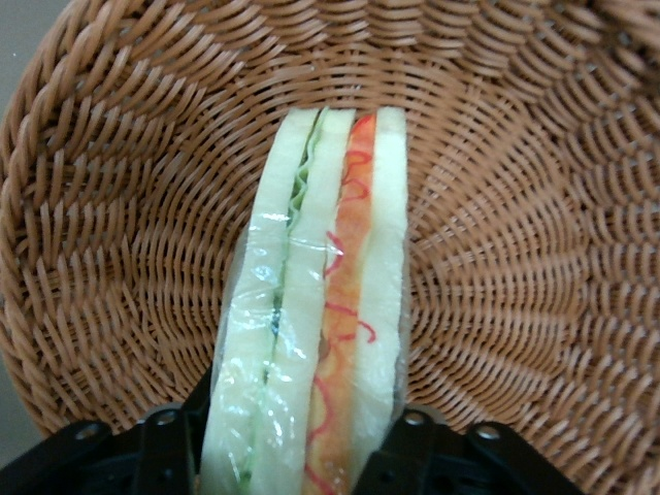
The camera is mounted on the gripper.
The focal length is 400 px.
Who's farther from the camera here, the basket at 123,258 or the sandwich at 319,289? basket
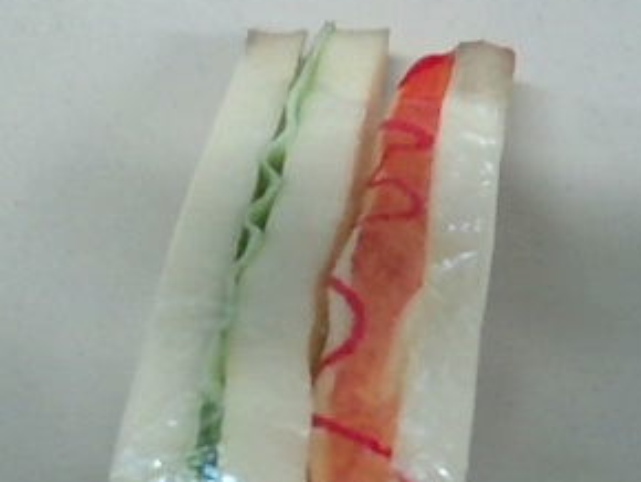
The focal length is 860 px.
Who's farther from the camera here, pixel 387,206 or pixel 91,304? pixel 91,304
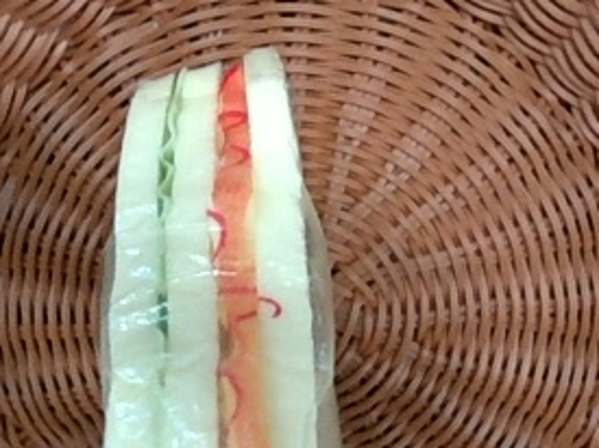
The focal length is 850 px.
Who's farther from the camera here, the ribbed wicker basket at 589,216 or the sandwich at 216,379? ribbed wicker basket
